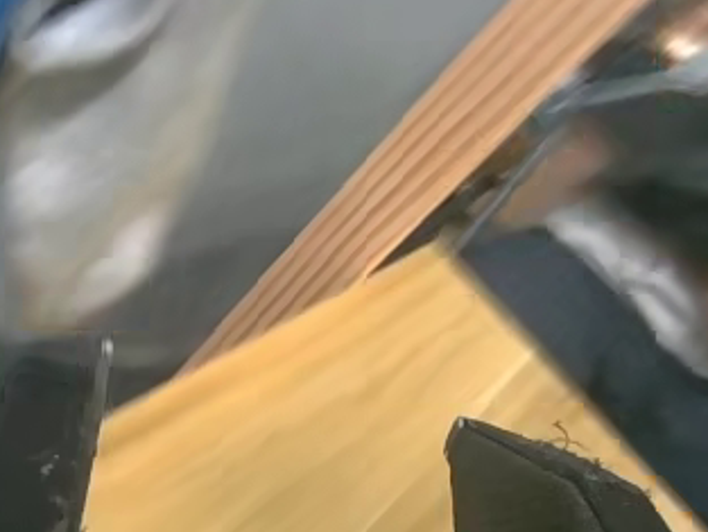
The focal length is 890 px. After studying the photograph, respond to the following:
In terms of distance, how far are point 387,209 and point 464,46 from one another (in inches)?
3.95

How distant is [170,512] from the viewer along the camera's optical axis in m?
0.31

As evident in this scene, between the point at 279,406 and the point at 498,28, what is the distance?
0.23 m

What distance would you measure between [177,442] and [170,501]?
2.9cm

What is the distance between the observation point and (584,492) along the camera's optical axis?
7.9 centimetres

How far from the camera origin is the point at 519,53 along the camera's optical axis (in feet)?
1.61

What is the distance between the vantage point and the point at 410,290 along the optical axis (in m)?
0.54

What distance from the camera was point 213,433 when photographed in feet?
1.16

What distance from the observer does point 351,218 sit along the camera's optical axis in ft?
1.88

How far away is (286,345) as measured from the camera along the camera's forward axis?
0.42m

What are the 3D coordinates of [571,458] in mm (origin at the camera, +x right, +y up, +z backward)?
(20, -19, -88)

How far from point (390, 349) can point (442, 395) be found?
1.38 inches

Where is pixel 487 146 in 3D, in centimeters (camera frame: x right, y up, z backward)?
(7.1, 6.5, -52.2)

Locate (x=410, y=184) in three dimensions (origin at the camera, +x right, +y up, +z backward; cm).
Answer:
(3.0, 4.6, -53.8)

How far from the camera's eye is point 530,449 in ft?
0.30

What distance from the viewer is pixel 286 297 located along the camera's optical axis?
64.7cm
